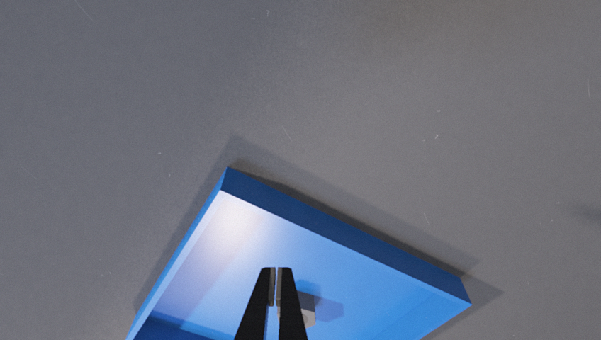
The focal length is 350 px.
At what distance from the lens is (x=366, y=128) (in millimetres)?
259

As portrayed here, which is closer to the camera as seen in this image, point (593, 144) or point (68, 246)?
point (593, 144)

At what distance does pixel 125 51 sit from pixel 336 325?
1.144 feet

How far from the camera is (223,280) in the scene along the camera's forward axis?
35.5cm

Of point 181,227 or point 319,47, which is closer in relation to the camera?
point 319,47

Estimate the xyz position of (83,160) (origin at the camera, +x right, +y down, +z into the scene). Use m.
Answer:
(-0.171, -0.008, 0.275)

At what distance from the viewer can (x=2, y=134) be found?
0.261 m

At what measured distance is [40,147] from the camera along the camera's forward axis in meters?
0.268

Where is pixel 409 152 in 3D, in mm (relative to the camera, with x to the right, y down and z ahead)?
(85, -14, 271)

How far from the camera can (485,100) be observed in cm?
24.6

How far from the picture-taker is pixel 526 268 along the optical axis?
0.350m

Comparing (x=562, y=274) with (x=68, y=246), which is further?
(x=562, y=274)

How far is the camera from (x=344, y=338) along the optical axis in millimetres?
419

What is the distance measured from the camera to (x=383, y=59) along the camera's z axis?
0.753ft

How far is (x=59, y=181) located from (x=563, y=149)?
40.3cm

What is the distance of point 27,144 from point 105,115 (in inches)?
2.80

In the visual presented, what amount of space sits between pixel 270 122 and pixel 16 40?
0.169 meters
